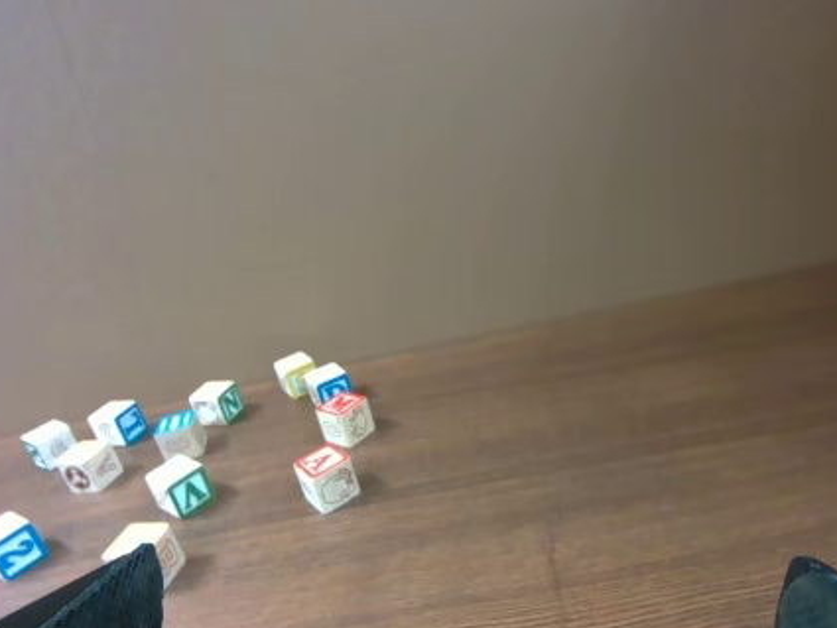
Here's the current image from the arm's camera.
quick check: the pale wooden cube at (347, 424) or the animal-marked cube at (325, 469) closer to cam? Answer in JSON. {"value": "animal-marked cube"}
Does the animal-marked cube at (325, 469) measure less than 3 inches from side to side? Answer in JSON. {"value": true}
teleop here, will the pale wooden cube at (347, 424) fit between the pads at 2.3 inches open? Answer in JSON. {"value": true}
